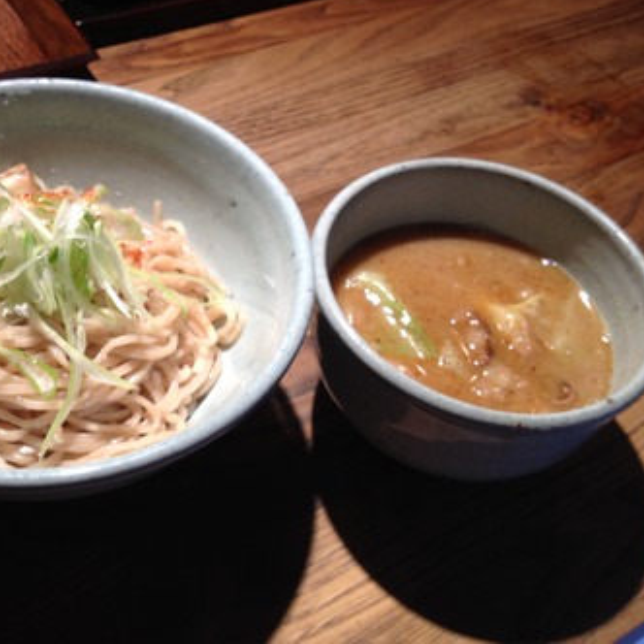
- Longest side of the brown broth — how long? A rough figure will do.
- Estimated 5in.
- The soba noodle — depth? A rough figure will do.
- The depth is 20in.
- Estimate the camera's range to the brown broth. A rough figure will do.
- Its depth is about 20in.
